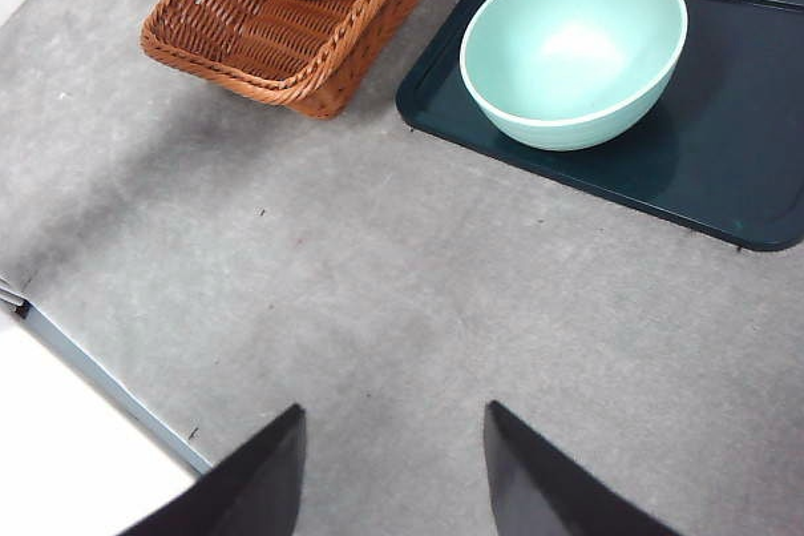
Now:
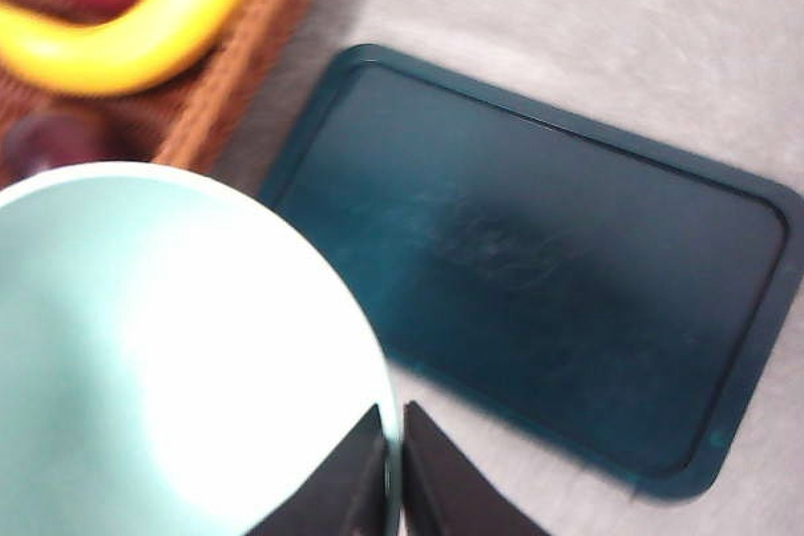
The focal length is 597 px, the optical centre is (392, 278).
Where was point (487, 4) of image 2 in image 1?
out of view
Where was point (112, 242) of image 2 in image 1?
out of view
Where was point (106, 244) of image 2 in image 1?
out of view
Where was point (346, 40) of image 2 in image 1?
out of view
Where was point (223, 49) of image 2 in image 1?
out of view
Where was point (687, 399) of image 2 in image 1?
[790, 169]
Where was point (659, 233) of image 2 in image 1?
[764, 54]
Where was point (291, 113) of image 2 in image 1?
[451, 6]
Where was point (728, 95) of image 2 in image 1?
out of view
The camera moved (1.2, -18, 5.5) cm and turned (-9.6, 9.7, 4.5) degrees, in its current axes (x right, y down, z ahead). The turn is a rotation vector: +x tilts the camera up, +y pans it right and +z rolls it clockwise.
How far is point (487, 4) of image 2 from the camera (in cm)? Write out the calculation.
In image 1: out of view, so can't triangulate
Estimated depth ~ 34.8 cm
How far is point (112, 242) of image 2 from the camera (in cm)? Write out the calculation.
In image 1: out of view, so can't triangulate
Estimated depth ~ 14.5 cm
